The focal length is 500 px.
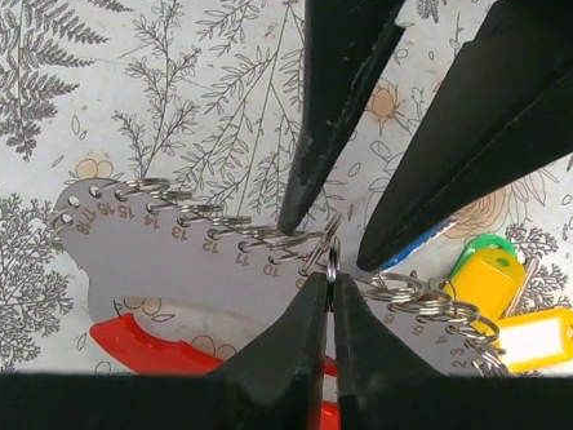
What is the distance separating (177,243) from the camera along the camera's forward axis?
6.44 inches

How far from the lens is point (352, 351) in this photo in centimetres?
8.7

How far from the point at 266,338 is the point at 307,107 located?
0.045 metres

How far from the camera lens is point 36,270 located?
22.4 cm

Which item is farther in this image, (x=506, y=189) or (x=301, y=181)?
(x=506, y=189)

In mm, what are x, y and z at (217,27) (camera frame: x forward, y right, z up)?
(236, -31, 86)

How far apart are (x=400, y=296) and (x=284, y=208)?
55 mm

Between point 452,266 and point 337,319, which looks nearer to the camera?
point 337,319

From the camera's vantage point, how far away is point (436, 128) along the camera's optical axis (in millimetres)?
117

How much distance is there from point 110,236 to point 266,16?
128 millimetres

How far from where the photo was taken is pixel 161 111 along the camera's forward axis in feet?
0.758

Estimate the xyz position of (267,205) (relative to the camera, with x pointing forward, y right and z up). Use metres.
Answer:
(0.219, -0.008, 0.004)

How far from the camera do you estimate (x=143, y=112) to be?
23.2 centimetres

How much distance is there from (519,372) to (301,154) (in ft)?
0.475

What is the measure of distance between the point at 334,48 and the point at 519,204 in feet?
0.509

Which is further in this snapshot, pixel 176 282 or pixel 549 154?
pixel 176 282

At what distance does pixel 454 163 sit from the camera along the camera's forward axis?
9.7 cm

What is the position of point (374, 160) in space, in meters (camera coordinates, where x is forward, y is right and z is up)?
(0.217, 0.039, 0.024)

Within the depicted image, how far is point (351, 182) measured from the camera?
0.711ft

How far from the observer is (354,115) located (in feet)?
0.316

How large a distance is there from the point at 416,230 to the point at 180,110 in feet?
0.484

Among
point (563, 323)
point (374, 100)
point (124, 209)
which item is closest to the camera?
point (124, 209)

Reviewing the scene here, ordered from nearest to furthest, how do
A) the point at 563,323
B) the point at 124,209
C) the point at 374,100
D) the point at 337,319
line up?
the point at 337,319 < the point at 124,209 < the point at 563,323 < the point at 374,100
